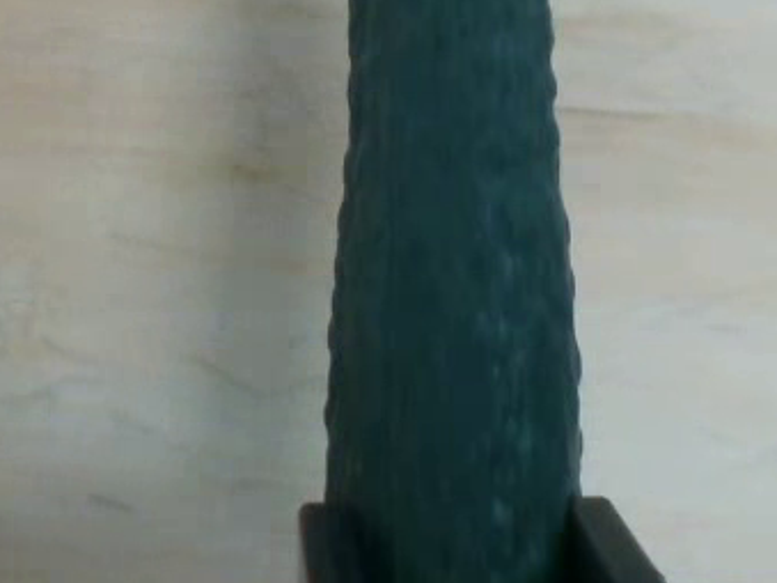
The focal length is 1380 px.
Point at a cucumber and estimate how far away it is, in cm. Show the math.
Location: (452, 308)
Edges: (329, 334), (575, 329)
Apparent size = sqrt((575 - 329)^2 + (334 - 329)^2) = 246 px
Physical size ≈ 3.5 cm
Depth = focal length * physical size / apparent size = 1380 * 3.5 / 246 = 19.6 cm
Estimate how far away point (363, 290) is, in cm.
19.8
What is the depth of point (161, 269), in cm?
31.5
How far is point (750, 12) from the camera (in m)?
0.34
